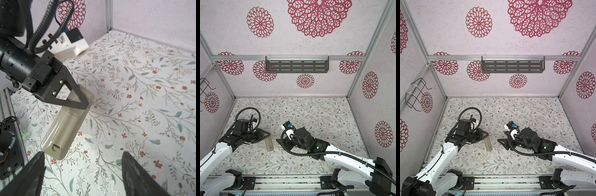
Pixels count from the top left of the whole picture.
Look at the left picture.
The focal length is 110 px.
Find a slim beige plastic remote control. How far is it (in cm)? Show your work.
Position in the image: (66, 125)
Endpoints: (56, 115), (79, 128)
Apparent span = √((79 − 56)² + (128 − 115)²) = 26 px
True span ≈ 4.7 cm
Depth = focal length × true span / apparent span = 110 × 4.7 / 26 = 19.9 cm
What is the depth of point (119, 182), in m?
0.258
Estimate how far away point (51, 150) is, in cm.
18.7
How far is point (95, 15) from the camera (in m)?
0.682
